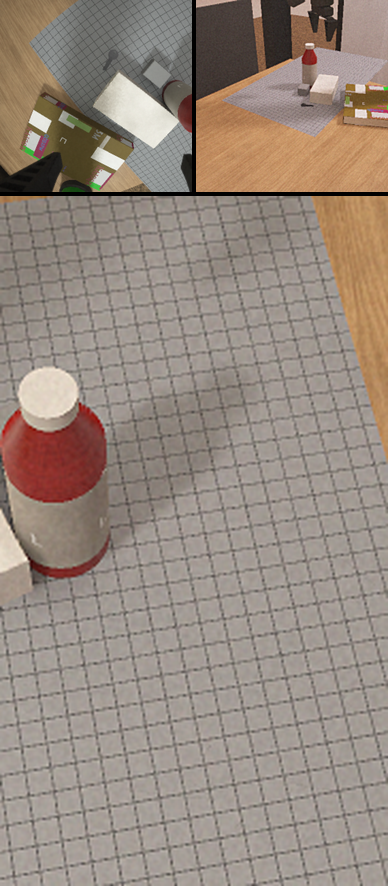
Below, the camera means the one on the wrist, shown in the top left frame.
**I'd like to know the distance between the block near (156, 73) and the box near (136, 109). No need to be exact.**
3 inches

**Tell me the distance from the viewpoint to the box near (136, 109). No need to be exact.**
11 inches

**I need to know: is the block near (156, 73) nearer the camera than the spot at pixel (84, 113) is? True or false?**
true

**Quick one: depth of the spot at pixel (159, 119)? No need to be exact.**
11 inches

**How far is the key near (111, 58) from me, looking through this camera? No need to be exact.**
12 inches

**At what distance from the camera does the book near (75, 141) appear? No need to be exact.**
14 inches

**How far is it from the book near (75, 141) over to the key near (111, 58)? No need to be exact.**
7 inches

